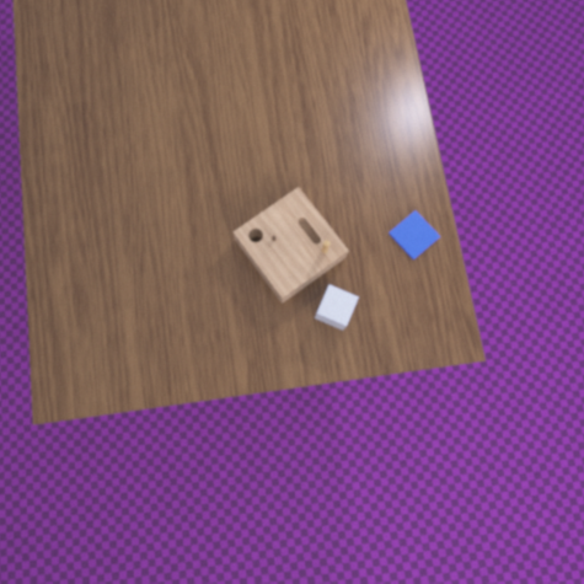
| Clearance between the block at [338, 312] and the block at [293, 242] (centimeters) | 3 centimetres |
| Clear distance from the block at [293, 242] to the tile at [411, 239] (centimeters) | 9 centimetres |
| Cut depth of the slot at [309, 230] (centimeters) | 2 centimetres |
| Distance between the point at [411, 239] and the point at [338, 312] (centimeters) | 20 centimetres |
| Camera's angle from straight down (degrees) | 12 degrees |
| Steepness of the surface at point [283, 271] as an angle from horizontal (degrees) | 0 degrees |
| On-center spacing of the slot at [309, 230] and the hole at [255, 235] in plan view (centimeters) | 9 centimetres |
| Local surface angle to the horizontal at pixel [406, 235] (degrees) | 0 degrees |
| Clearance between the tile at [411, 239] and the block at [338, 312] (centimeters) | 13 centimetres |
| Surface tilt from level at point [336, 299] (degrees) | 0 degrees |
